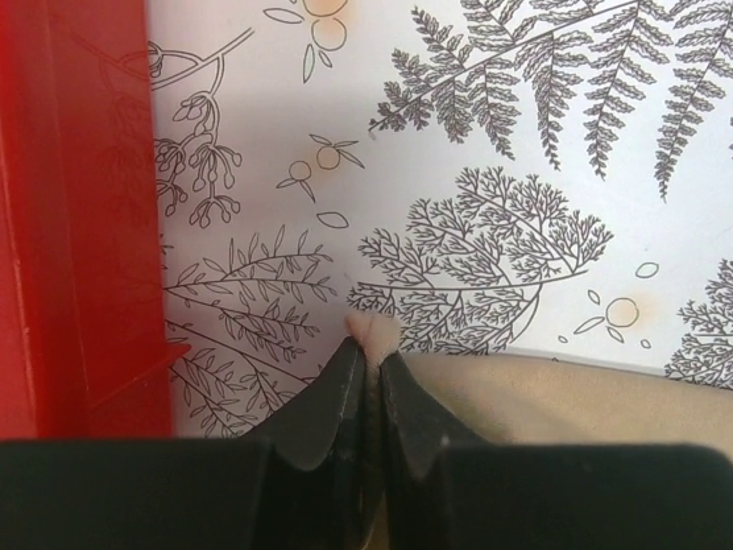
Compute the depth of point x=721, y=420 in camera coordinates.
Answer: 14.6 centimetres
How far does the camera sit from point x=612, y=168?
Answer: 14.2 centimetres
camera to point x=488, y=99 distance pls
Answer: 14.2 centimetres
